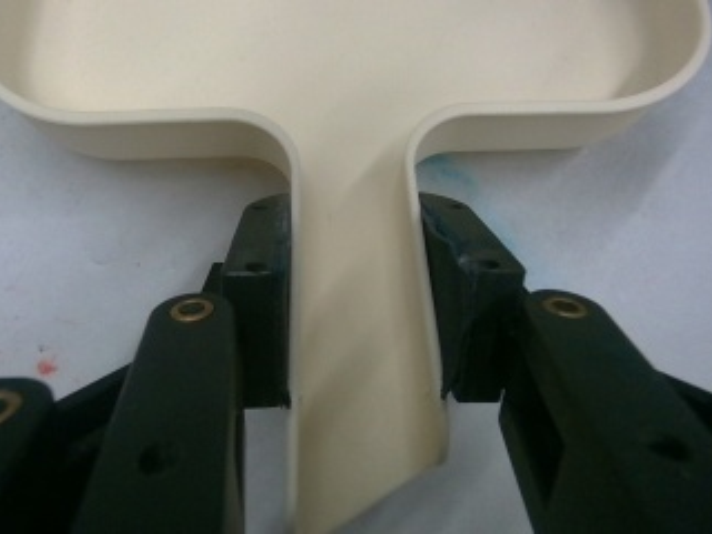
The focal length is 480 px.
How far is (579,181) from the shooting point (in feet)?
0.44

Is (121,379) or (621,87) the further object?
(621,87)

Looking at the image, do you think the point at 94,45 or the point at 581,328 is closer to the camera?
the point at 581,328

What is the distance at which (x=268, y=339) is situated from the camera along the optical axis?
3.01 inches

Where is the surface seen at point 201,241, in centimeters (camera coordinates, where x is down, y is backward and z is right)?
(-0.7, -12.3, -4.0)

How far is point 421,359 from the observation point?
0.09 meters

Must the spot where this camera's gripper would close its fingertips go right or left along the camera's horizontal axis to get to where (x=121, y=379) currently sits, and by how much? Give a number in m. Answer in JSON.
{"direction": "left", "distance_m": 0.033}

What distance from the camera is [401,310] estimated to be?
0.326 ft

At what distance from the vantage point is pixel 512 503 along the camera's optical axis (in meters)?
0.11

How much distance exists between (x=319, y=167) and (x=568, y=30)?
0.08 m

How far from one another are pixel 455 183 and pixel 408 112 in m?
0.02

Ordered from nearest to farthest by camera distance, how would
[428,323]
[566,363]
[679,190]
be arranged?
[566,363], [428,323], [679,190]

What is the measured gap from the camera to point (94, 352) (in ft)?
0.37

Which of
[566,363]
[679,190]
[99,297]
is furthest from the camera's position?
[679,190]

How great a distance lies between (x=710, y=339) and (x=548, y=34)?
0.09m

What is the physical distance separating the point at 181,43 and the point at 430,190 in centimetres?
7.6

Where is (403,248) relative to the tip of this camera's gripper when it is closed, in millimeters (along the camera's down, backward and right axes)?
(1, 6, 12)

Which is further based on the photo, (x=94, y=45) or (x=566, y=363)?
(x=94, y=45)

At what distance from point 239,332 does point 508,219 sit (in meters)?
0.08

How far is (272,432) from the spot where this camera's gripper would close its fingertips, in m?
0.05

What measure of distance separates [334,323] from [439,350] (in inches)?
0.93

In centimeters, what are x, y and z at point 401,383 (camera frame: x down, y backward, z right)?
(2.3, -9.4, 0.9)

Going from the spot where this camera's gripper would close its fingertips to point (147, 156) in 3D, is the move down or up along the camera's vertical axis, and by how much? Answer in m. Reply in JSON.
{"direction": "up", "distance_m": 0.021}

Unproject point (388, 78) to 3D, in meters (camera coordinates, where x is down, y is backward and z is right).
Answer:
(-0.047, -0.122, 0.008)

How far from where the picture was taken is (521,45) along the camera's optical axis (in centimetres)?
13.0

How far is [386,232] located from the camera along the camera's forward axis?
106mm

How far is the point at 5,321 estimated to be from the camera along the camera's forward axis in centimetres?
11.4
